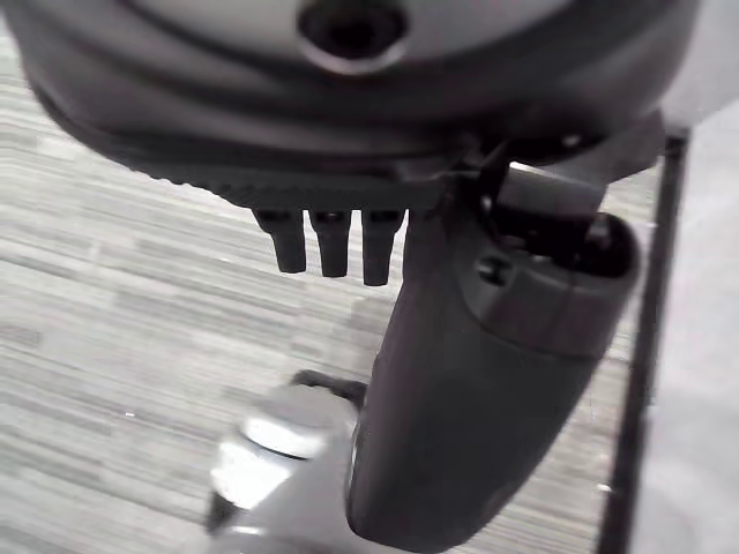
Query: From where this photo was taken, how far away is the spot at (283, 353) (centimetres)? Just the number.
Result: 63.7
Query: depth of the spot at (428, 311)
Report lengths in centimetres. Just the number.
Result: 7.2
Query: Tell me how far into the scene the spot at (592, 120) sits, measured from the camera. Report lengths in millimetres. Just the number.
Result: 49
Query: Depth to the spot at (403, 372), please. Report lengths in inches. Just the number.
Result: 3.2
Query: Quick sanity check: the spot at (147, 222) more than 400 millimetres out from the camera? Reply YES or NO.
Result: YES
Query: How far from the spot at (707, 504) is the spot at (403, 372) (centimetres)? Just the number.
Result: 63.9
